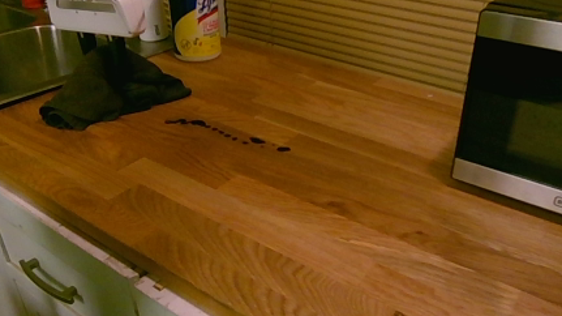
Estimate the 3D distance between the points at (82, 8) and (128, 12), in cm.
10.6
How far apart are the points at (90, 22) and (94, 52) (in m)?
0.071
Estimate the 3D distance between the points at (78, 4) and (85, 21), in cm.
2.9
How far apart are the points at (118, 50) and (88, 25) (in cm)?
6.4
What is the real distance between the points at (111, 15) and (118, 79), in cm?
11.9
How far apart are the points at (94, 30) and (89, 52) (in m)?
0.058
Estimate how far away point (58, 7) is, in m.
0.891
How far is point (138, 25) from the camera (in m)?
0.838
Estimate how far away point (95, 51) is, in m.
0.926
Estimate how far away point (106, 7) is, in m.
0.835
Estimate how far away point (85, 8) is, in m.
0.862
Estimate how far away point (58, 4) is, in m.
0.892
